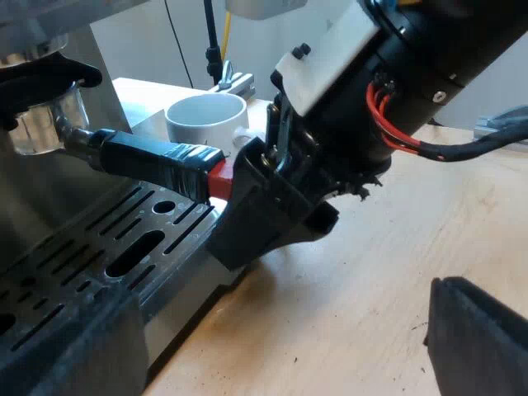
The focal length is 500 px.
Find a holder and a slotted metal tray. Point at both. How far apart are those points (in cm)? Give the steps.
Holder: pixel (41, 123), depth ≈ 29.0 cm
Slotted metal tray: pixel (123, 255), depth ≈ 37.4 cm
Gap across the image ≈ 8.6 cm
Depth gap = 37.4 - 29.0 = 8.4 cm
Straight-line distance = sqrt(gap across the image^2 + depth gap^2) = sqrt(8.6^2 + 8.4^2) = 12.0 cm
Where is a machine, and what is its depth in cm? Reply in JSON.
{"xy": [49, 197], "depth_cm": 39.1}
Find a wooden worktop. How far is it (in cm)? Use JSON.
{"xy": [396, 264], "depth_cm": 42.3}
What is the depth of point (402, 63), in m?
0.204
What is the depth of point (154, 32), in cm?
135.8
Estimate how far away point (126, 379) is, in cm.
10.9
